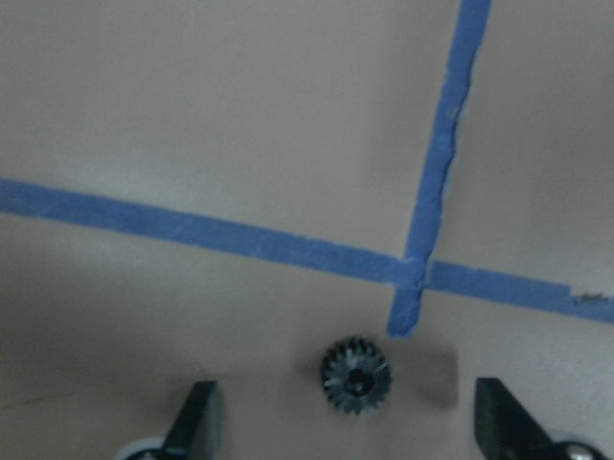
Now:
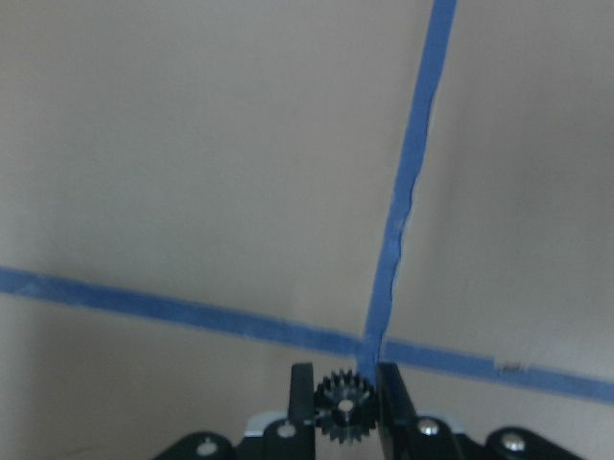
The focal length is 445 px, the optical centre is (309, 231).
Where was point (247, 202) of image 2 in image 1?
[254, 82]
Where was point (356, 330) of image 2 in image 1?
[394, 250]
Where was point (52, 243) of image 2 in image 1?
[1, 136]
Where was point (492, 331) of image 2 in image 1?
[568, 253]
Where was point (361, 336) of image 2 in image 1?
[400, 258]
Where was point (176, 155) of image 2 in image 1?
[158, 18]
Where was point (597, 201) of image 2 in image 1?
out of view
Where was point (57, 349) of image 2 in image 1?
[15, 273]
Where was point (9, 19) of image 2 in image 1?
out of view
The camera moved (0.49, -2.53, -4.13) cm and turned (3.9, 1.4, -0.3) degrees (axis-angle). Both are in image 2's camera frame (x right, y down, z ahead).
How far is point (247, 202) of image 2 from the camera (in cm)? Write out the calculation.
In image 1: (254, 82)
Lens distortion: small
With the camera's turn undone = (254, 82) rotated by (-3.9, -1.4, 0.3) degrees = (245, 114)
Disparity in y = 114 − 202 = -88 px
Pixels from centre = 114 − 231 = -117 px
Depth = (focal length × move down − pixels from centre × move ahead) ÷ disparity = (445 × (-2.53) − (-117) × (-4.13)) ÷ (-88) = (-1125.85 − 483.21) ÷ (-88) = -1609.06 ÷ (-88) = 18.3 cm
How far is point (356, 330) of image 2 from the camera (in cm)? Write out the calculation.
In image 1: (394, 250)
Lens distortion: small
With the camera's turn undone = (394, 250) rotated by (-3.9, -1.4, 0.3) degrees = (383, 281)
Disparity in y = 281 − 330 = -49 px
Pixels from centre = 281 − 231 = 50 px
Depth = (focal length × move down − pixels from centre × move ahead) ÷ disparity = (445 × (-2.53) − 50 × (-4.13)) ÷ (-49) = (-1125.85 − (-206.5)) ÷ (-49) = -919.35 ÷ (-49) = 18.8 cm
